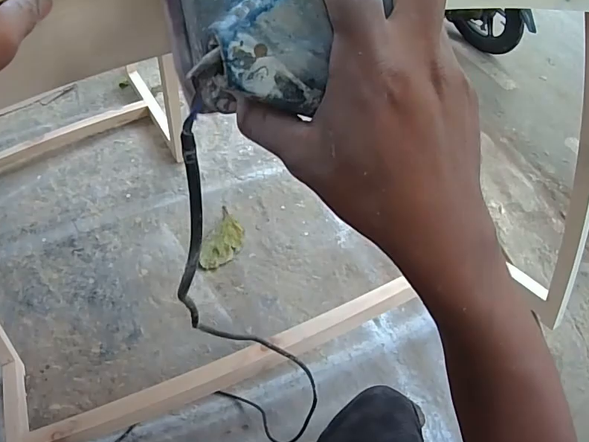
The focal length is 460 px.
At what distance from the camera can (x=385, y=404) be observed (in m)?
0.710

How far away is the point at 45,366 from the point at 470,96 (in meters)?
1.023

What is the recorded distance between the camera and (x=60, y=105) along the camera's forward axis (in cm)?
150.2

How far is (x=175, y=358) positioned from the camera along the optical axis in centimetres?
96.6

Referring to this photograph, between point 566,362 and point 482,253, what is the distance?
1153 mm

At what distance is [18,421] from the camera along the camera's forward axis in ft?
2.279

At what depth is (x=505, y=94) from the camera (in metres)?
1.902

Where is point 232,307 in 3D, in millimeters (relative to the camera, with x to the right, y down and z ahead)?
(-145, 203, 1057)

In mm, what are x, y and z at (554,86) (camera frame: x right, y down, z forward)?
(1431, -738, 2105)

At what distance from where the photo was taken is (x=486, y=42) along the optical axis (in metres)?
1.998

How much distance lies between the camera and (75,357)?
925 millimetres

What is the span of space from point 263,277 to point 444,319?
2.983 feet

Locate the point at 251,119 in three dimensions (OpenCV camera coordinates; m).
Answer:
(-0.020, -0.050, 0.219)

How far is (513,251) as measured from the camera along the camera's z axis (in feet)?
4.225

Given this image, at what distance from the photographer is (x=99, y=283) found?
1.054 m
